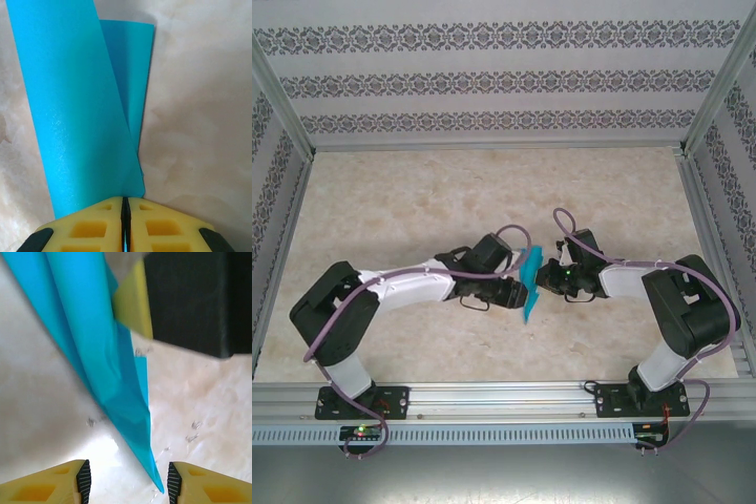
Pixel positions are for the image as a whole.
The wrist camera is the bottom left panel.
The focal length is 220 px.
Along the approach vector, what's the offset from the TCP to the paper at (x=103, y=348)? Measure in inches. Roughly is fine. 2 inches from the fingertips.
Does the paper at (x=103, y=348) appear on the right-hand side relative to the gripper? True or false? false
